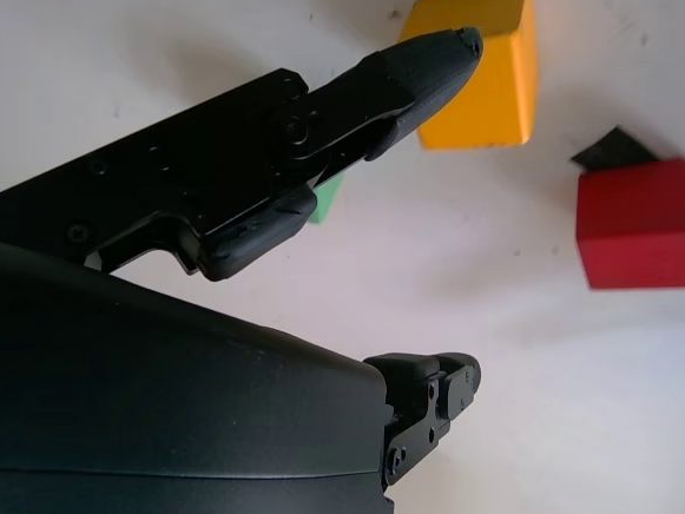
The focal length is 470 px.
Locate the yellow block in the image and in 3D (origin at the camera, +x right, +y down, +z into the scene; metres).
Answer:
(489,85), at (0.056, -0.065, 0.174)

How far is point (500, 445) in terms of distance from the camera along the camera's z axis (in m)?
0.619

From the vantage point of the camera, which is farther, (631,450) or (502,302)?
(631,450)

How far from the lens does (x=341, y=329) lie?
0.495 metres

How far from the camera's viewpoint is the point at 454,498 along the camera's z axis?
777mm

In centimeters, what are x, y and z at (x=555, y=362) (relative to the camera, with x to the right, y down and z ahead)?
(19.5, 9.6, 42.0)

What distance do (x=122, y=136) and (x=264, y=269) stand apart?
0.167 metres

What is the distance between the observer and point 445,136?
0.199m

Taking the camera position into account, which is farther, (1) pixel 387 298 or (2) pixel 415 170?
(1) pixel 387 298

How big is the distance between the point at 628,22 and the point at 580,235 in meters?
0.093

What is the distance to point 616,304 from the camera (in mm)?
329

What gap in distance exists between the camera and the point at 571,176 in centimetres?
25.2

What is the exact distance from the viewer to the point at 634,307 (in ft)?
1.066

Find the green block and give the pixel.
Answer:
(328, 197)

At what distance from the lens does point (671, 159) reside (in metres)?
0.223

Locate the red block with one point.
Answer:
(638, 222)

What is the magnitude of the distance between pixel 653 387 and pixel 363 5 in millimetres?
397

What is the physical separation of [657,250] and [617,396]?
0.285 m

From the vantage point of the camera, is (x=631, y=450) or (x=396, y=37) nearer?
(x=396, y=37)

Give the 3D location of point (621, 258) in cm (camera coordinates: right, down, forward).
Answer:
(13.6, 0.1, 22.2)
